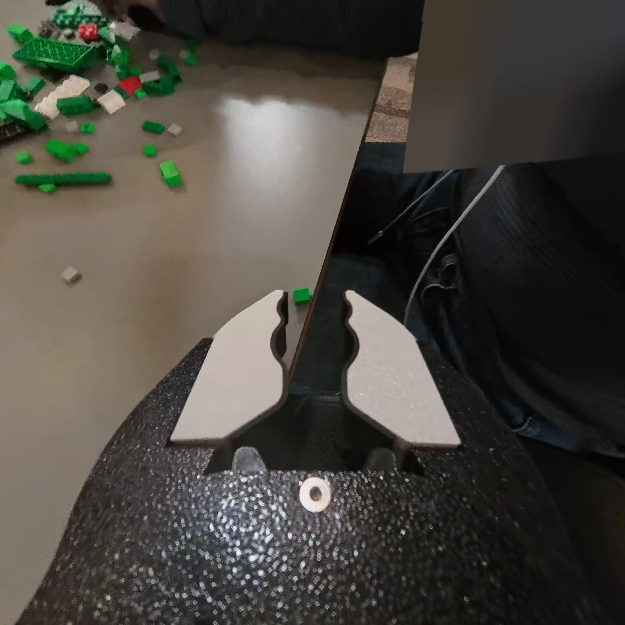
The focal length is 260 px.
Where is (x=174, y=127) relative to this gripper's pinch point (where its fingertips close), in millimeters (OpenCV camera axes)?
(-112, -141, 70)

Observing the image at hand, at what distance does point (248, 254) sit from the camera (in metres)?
0.182

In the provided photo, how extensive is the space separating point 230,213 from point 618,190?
22.9 centimetres

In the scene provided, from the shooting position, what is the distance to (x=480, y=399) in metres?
0.074

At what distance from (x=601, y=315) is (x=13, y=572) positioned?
0.341m

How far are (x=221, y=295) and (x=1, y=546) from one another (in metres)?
0.160

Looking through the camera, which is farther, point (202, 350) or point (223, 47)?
point (223, 47)

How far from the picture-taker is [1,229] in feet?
0.602

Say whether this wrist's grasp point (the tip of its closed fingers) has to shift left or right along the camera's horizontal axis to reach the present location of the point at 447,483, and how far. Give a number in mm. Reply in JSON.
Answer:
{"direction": "right", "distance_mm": 28}

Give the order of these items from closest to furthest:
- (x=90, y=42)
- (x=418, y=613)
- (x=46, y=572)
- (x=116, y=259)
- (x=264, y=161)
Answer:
(x=418, y=613)
(x=46, y=572)
(x=116, y=259)
(x=264, y=161)
(x=90, y=42)

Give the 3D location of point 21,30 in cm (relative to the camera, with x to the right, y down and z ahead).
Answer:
(-26.7, -26.0, 24.1)

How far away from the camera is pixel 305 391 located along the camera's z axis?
0.631ft

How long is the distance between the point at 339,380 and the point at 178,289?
16.5 centimetres

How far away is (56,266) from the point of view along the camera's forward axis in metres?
0.175

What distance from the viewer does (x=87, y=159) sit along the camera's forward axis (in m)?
0.206

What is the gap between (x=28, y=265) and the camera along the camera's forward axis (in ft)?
0.574

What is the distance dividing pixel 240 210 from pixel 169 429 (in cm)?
16.7

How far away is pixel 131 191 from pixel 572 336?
329 mm

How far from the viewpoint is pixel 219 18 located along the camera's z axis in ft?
0.767

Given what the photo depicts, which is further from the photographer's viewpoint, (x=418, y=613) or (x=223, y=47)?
(x=223, y=47)

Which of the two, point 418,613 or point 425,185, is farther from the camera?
point 425,185

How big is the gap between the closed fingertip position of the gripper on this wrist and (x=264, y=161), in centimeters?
13.4

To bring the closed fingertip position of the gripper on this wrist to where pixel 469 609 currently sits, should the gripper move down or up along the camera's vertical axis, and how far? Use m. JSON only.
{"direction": "down", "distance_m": 0.052}

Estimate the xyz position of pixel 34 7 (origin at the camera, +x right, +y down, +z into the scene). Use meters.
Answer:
(-0.283, -0.310, 0.267)

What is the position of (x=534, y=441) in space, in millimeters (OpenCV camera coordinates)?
(155, 90, 184)

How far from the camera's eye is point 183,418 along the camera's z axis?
67 mm

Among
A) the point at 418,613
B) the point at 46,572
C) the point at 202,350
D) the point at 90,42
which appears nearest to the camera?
the point at 418,613
